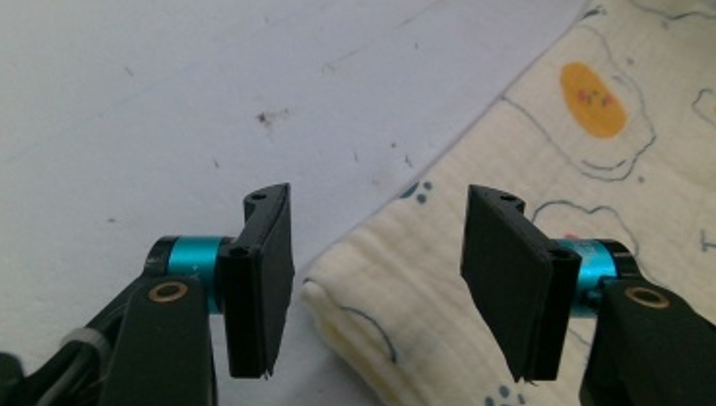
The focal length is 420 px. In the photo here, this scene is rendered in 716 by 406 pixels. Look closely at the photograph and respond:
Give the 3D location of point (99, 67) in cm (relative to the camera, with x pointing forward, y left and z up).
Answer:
(16.1, 10.3, 5.4)

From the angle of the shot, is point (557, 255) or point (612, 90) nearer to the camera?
point (557, 255)

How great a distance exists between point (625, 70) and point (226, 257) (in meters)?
0.23

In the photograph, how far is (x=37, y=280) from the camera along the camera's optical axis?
119 millimetres

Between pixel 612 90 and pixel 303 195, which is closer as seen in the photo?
pixel 303 195

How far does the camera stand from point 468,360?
0.434ft

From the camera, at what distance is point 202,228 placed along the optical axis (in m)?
0.14

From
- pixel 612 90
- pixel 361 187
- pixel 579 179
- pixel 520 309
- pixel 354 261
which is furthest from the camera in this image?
pixel 612 90

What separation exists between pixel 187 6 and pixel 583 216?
0.19 m

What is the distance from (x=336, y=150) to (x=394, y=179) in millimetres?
25

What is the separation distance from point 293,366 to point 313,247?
0.04 meters

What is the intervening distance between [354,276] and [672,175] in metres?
0.16

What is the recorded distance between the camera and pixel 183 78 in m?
0.17

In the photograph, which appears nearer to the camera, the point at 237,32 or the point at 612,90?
the point at 237,32

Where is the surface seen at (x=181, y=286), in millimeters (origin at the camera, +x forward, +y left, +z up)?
(68, 29, -14)

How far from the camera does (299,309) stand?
0.13m

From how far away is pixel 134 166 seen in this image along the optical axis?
0.469 ft

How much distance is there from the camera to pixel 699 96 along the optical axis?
0.23 m

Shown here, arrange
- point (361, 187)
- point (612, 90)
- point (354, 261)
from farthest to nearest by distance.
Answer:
point (612, 90)
point (361, 187)
point (354, 261)

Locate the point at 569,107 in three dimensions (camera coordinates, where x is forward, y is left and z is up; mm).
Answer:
(196, -96, 43)

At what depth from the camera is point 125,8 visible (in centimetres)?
17.9

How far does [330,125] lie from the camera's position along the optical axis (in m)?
0.17

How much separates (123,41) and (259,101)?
0.06m
